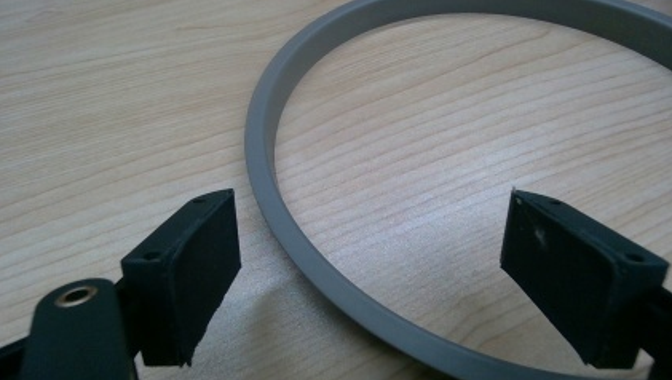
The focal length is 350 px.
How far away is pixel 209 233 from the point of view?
0.078m

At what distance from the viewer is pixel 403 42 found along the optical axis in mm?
189

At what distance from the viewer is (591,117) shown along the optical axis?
15.1 cm

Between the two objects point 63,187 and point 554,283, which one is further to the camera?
point 63,187

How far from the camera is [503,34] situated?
189mm

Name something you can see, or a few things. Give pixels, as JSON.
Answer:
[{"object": "ring", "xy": [316, 262]}]

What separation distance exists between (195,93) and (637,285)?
17.8 centimetres

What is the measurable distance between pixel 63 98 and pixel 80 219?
0.272 feet

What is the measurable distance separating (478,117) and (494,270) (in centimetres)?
7.2

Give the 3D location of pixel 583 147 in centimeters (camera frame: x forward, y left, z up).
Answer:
(14.1, -10.2, 1.7)

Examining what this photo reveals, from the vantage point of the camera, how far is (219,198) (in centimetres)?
8.6

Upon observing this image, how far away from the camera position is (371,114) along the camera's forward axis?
158mm

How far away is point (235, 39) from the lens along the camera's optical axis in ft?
0.650

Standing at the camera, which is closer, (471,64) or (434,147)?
(434,147)

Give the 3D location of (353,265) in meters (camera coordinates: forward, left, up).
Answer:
(0.117, -0.006, -0.026)

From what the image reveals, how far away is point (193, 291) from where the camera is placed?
7.0 cm

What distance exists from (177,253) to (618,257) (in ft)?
0.261
